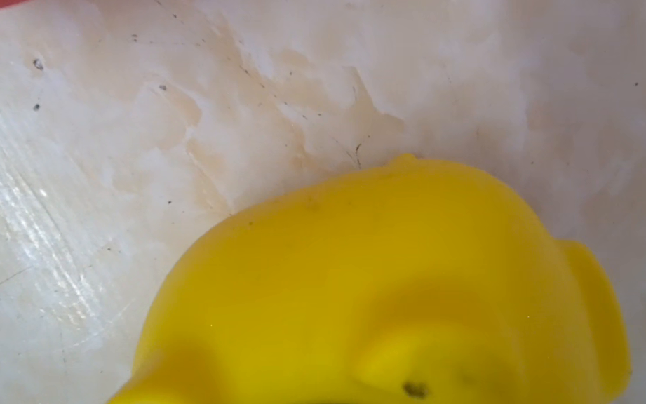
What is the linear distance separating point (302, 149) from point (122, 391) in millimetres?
100

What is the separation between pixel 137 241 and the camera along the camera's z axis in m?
0.16

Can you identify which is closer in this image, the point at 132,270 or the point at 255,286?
the point at 255,286

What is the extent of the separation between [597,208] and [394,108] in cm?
9.8

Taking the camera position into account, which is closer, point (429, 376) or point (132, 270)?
point (429, 376)

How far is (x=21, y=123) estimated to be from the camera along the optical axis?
0.493ft

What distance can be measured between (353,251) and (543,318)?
0.04 metres

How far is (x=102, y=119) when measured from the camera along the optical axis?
154 millimetres

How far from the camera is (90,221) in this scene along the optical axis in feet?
0.53

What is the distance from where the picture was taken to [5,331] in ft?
0.54

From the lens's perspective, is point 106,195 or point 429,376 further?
point 106,195

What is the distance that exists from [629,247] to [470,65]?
106 mm

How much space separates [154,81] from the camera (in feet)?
0.51

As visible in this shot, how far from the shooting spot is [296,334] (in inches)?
3.24

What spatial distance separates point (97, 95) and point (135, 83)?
0.041ft

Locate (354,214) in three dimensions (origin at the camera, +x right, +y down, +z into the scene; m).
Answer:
(0.006, 0.002, 0.094)

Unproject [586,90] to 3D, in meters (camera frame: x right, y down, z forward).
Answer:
(0.102, -0.040, 0.180)

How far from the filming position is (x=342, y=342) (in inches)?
3.12

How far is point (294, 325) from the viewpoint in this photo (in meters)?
0.08

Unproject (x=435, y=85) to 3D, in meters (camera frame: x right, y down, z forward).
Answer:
(0.040, -0.039, 0.170)

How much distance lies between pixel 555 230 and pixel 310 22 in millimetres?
125
